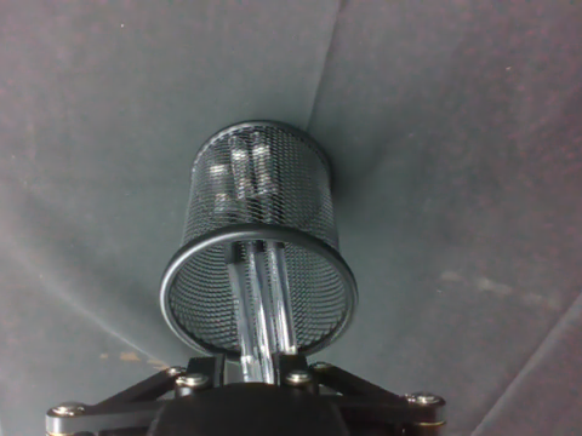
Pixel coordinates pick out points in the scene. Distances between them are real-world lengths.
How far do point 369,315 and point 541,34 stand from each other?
210mm

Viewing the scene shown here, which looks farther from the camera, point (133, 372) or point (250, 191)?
point (133, 372)

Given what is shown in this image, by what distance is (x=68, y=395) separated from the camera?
0.451m

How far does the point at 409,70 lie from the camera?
281 millimetres

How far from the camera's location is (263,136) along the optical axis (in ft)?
0.937

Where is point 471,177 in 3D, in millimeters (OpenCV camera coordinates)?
(103, -23, 322)

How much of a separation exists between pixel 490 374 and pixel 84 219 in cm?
32.5

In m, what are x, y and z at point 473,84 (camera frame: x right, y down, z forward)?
(0.093, -0.068, 0.286)

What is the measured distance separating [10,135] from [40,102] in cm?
3.0

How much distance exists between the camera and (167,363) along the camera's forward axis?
0.427 meters

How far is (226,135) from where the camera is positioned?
0.966ft

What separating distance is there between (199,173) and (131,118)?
0.160 feet

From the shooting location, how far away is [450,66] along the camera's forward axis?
280mm

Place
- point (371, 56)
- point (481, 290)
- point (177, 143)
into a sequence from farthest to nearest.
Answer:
point (481, 290)
point (177, 143)
point (371, 56)

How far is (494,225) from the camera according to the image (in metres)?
0.345

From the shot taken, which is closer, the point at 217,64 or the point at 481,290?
the point at 217,64

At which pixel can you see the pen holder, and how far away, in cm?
(257, 262), 22.8 cm

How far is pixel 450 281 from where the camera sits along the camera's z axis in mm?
375
